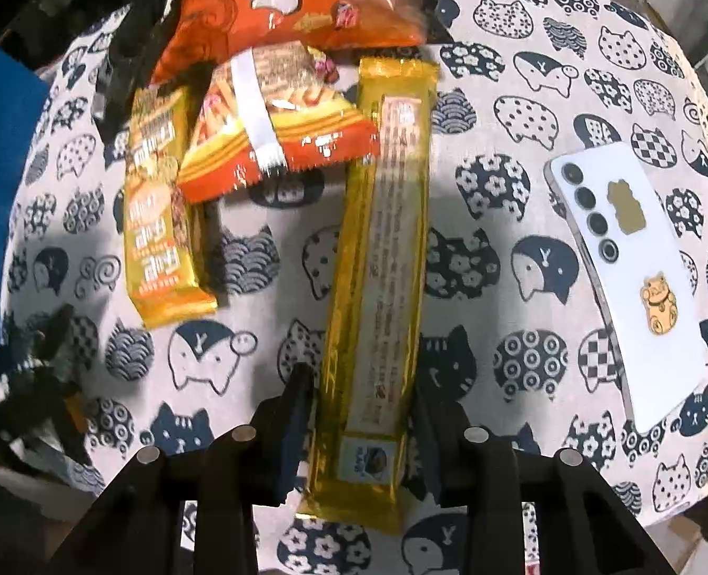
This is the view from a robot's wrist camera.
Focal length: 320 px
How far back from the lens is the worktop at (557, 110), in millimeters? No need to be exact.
146

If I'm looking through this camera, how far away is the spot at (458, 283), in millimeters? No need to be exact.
144

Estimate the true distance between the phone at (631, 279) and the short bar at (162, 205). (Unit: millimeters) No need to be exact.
234

